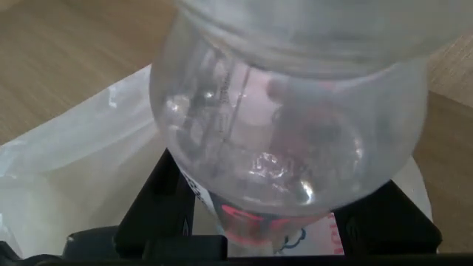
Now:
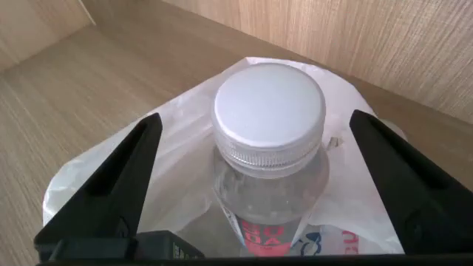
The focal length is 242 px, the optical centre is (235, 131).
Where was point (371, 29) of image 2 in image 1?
out of view
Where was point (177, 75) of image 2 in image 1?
[149, 50]
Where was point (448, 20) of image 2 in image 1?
out of view
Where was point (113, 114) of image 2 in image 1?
[74, 92]
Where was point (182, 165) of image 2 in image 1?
[150, 148]
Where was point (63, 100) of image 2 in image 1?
[14, 76]
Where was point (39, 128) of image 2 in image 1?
out of view
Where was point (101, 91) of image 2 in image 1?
[61, 67]
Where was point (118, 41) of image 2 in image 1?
[81, 10]
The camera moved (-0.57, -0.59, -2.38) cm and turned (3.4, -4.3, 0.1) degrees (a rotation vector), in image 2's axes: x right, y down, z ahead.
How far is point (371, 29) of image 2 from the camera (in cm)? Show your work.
In image 1: out of view, so can't triangulate
Depth by eye ≈ 27.4 cm
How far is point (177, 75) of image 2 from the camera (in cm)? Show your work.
In image 1: (149, 50)
Lens distortion: small
With the camera's turn undone = (149, 50) rotated by (-3.4, 4.3, -0.1) degrees = (170, 67)
Shift in y = 67 - 75 = -8 px, too small to triangulate
Depth by eye ≈ 38.3 cm
